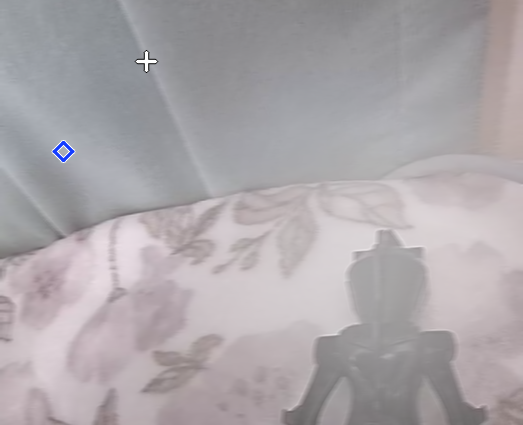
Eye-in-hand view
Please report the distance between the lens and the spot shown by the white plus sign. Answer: Approx. 16.9 cm.
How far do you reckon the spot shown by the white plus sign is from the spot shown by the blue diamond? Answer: Approx. 7.2 cm.
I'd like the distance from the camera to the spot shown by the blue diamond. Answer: Approx. 21.1 cm.
